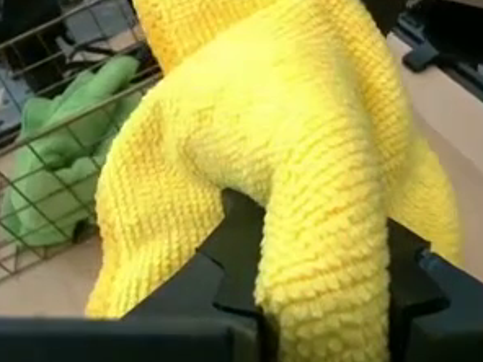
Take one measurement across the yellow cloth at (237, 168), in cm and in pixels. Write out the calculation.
True size ≈ 8.1 cm
Endpoints: (111, 148), (454, 205)
Apparent size = √((454 − 111)² + (205 − 148)²) = 348 px
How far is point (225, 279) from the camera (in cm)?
6.7
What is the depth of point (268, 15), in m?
0.112
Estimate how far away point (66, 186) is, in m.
0.405
